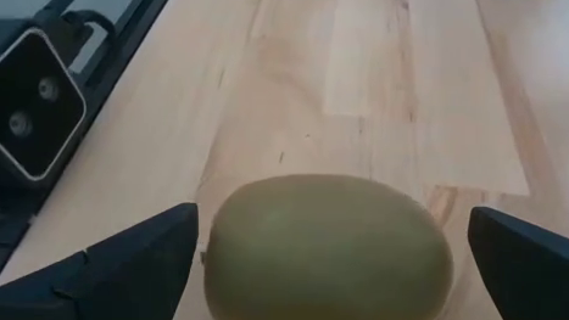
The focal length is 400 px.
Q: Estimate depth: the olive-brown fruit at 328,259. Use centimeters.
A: around 9.6 cm
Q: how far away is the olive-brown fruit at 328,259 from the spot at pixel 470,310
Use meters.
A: around 0.072 m
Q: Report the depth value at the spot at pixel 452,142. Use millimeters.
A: around 180 mm
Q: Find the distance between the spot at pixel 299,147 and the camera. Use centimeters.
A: around 17.7 cm
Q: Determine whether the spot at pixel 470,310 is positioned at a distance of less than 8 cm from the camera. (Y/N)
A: N
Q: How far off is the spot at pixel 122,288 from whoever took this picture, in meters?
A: around 0.072 m
